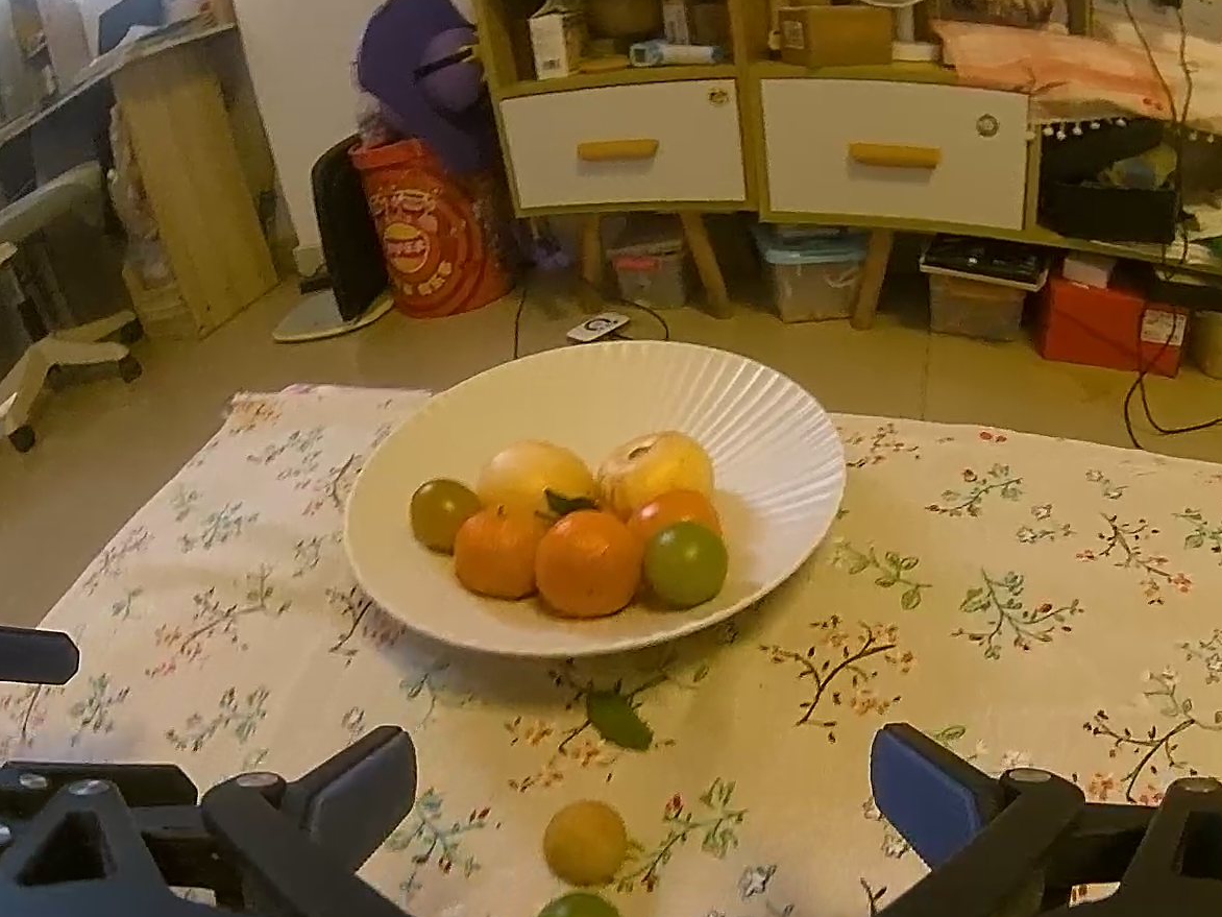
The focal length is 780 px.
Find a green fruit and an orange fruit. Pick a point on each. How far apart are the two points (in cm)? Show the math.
Green fruit: pixel (687, 558), depth ≈ 25.6 cm
Orange fruit: pixel (588, 563), depth ≈ 26.3 cm
Gap across the image ≈ 3.3 cm
Depth gap = 26.3 - 25.6 = 0.7 cm
Total distance = √(gap across the image² + depth gap²) = √(3.3² + 0.7²) = 3.4 cm
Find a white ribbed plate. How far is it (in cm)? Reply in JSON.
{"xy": [588, 399], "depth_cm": 38.4}
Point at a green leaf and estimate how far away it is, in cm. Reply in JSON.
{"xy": [611, 714], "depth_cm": 27.5}
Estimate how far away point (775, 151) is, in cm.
94.3
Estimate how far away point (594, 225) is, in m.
1.14
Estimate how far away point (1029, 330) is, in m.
1.04
